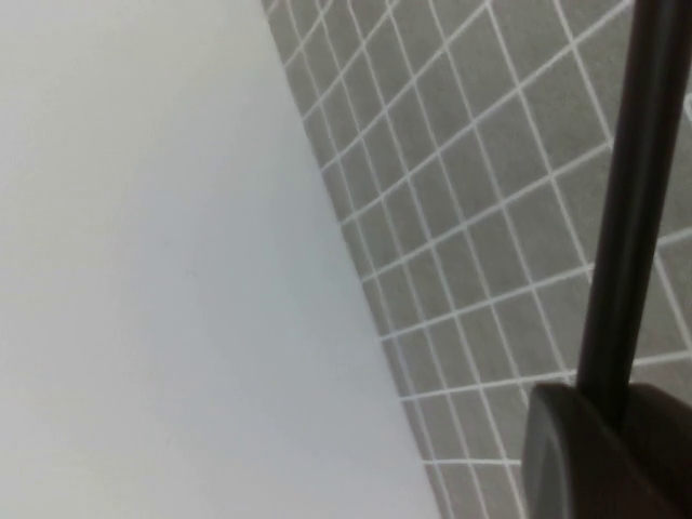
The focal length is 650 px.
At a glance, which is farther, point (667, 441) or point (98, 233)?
point (98, 233)

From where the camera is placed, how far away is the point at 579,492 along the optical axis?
76 millimetres

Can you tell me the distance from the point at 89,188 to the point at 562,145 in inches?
13.15

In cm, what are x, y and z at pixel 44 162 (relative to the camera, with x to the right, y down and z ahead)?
(-21.6, -7.7, 47.8)

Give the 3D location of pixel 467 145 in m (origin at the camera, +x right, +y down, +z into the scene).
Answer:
(0.080, -0.078, 0.415)

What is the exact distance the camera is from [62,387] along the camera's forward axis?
44.4 centimetres

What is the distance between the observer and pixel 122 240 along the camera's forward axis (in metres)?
0.48

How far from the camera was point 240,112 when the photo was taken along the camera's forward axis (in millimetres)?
548

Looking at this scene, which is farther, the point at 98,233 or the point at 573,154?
the point at 98,233

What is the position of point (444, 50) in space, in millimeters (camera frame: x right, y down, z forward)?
(66, -139, 418)

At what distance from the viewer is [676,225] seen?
0.29 meters

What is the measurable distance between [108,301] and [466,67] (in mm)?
292

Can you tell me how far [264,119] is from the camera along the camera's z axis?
55.6cm

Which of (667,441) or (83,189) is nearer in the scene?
(667,441)

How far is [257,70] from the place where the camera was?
22.34 inches

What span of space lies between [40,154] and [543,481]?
468 millimetres

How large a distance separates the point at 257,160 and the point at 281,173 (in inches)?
0.88

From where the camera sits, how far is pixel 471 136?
0.41 m

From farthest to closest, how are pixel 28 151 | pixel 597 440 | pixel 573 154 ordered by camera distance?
pixel 28 151, pixel 573 154, pixel 597 440

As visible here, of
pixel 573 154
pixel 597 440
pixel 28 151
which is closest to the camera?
pixel 597 440

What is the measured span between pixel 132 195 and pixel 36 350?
131 millimetres

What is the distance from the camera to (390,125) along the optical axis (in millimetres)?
493

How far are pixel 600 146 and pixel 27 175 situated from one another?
38.2cm
